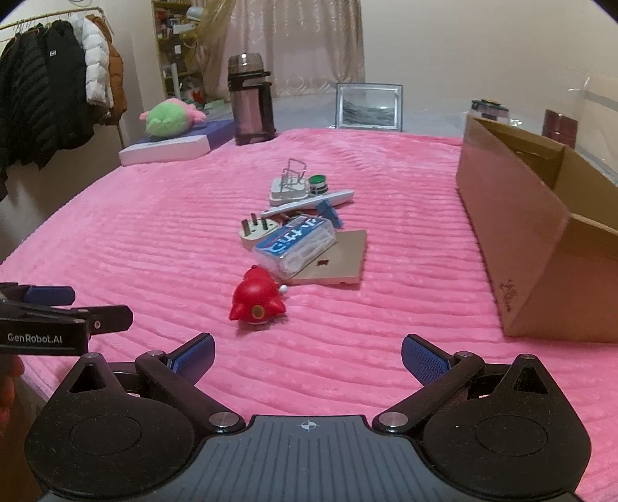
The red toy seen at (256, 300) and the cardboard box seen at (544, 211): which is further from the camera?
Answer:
The red toy is more distant.
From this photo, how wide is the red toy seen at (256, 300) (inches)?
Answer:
1.8 inches or so.
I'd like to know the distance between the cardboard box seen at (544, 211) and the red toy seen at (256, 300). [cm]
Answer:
Straight line: 25.1 centimeters.
